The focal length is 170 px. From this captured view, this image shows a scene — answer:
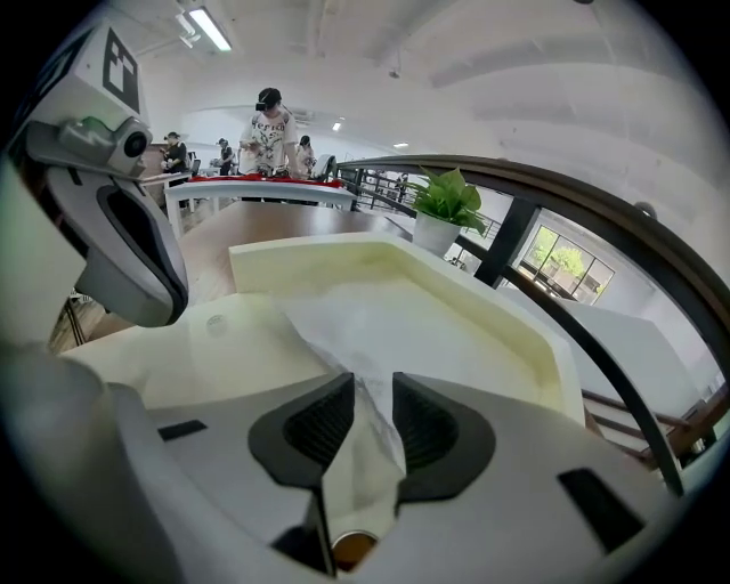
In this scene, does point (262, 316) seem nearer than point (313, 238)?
Yes

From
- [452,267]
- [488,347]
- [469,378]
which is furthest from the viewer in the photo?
[452,267]

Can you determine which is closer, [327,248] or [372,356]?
[372,356]

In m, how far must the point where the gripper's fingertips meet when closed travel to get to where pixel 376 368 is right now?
0.034

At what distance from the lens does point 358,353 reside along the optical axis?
0.476 feet

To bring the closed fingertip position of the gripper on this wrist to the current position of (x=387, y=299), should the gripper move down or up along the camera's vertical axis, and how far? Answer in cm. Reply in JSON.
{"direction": "up", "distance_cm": 4.2}

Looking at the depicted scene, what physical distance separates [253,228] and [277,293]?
24.7cm

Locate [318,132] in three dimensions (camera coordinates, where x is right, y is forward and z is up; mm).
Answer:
(-1271, 3460, 4097)

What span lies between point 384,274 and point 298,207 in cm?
48.5

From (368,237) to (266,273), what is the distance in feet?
0.444

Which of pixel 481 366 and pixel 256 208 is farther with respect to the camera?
pixel 256 208

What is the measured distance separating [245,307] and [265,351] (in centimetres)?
6.1

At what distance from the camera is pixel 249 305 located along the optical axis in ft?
0.522

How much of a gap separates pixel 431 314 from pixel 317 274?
147 mm

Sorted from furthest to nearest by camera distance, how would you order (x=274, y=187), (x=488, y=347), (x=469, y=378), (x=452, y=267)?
(x=274, y=187)
(x=452, y=267)
(x=488, y=347)
(x=469, y=378)

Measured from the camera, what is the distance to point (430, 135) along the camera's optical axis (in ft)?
10.004

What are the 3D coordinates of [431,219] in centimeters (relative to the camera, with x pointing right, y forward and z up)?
(12.5, 31.2, 13.9)

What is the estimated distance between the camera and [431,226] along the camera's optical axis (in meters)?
0.320

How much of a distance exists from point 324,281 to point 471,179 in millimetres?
475

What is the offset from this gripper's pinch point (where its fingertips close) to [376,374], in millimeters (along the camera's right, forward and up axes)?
(14, 25, -15)

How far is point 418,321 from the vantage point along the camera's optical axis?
19.4 centimetres

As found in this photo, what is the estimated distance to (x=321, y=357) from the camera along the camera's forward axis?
0.134 meters

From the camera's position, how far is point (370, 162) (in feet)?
3.375

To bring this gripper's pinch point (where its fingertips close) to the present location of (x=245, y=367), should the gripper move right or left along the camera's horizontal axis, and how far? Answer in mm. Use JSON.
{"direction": "left", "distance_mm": 86}

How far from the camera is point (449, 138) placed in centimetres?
290.5

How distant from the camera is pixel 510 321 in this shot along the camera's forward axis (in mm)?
157

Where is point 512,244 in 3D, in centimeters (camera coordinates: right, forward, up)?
(32.2, 31.1, 10.2)
